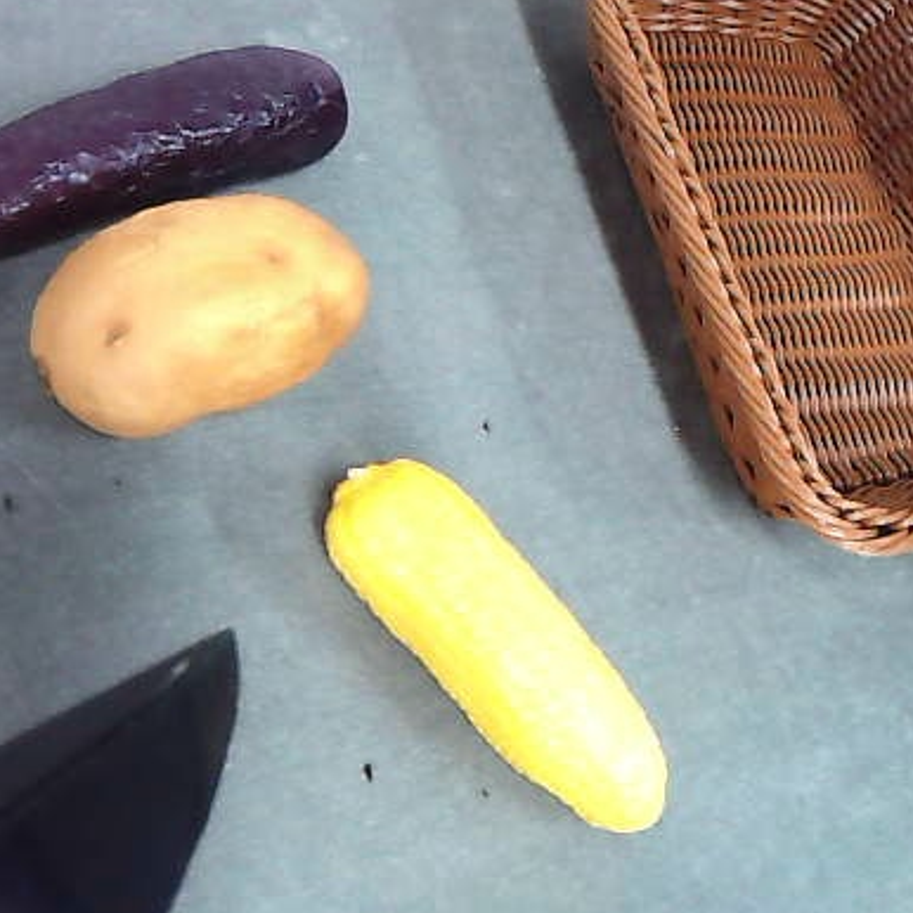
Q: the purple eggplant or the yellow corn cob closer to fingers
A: The yellow corn cob.
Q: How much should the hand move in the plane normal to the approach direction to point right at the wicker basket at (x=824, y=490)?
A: Right 7.1cm / down 6.3cm.
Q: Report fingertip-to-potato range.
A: 20.2cm.
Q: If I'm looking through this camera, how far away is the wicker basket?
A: 34.5cm.
